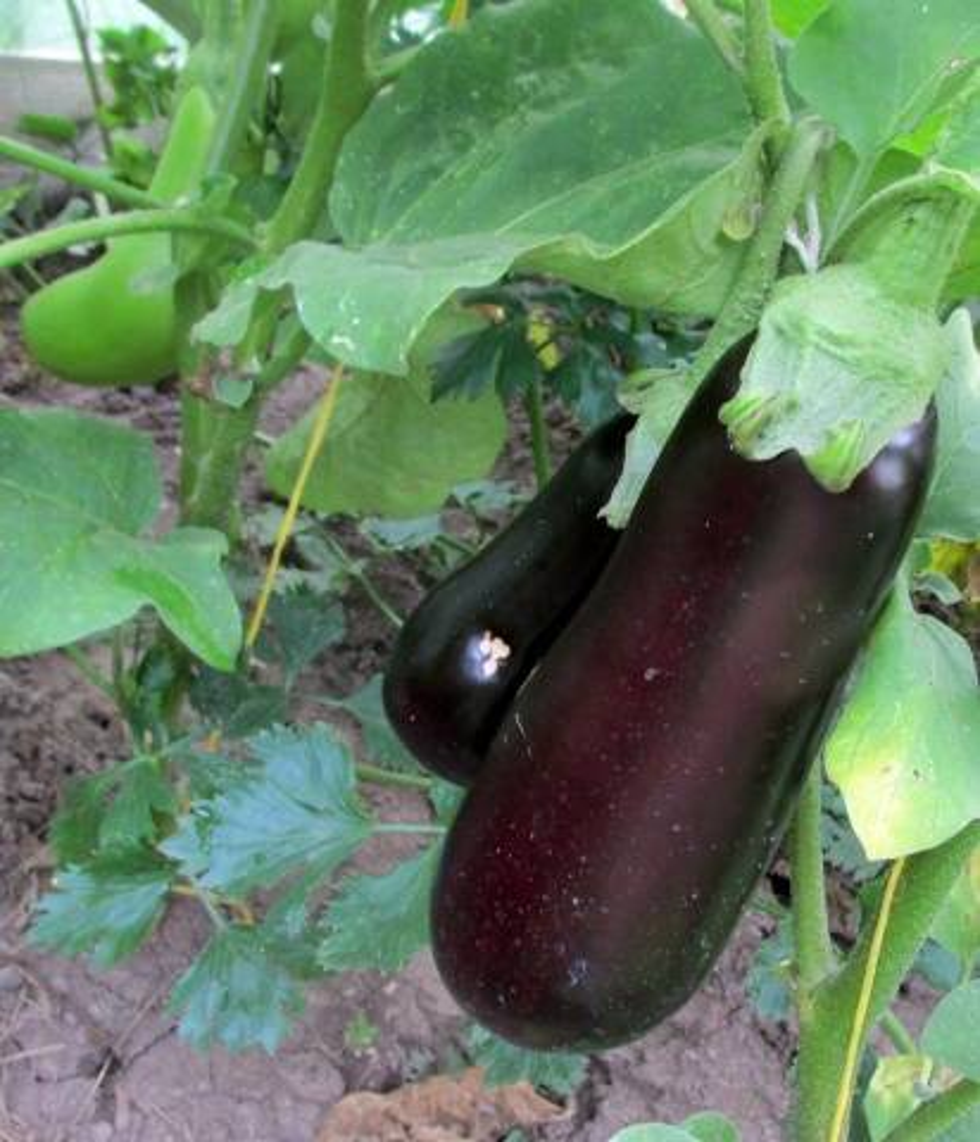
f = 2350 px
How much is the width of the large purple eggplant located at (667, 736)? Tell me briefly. The large purple eggplant located at (667, 736): about 0.072 m.
